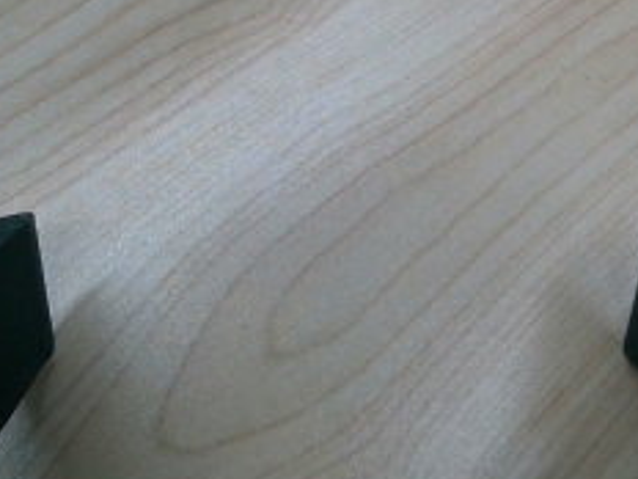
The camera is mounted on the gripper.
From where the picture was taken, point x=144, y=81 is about 136 millimeters away.
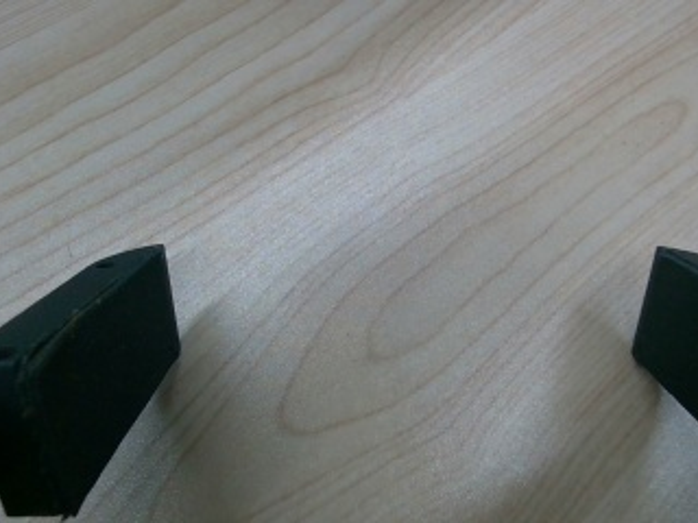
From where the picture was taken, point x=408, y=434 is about 104 millimeters away.
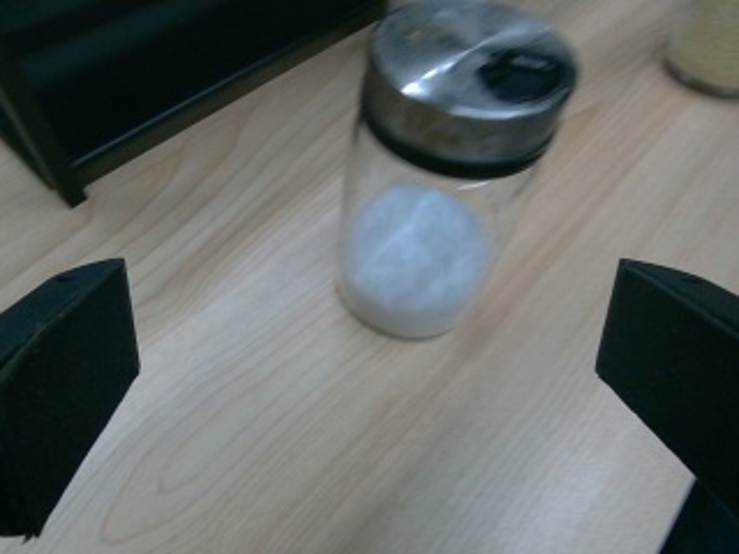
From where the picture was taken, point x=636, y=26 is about 378 millimeters away.
